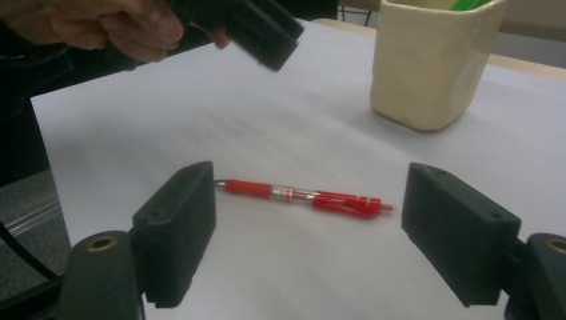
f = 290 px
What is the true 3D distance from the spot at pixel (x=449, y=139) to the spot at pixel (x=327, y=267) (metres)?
around 0.181 m
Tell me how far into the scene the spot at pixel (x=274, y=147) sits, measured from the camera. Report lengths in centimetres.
around 28.9 cm
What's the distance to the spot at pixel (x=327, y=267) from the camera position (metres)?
around 0.188 m
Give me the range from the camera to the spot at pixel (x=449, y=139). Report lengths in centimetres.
around 27.7 cm
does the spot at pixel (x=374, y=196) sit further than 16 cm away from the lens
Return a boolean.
true
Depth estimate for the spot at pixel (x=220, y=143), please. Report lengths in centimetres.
around 30.2 cm
